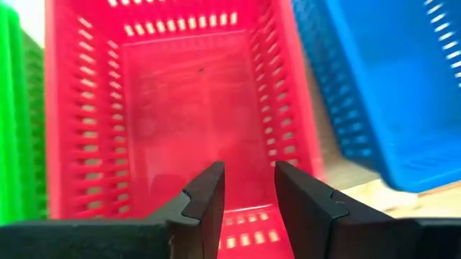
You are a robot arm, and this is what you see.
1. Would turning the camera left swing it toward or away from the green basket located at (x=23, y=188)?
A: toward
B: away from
A
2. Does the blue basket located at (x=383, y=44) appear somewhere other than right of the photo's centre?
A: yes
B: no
B
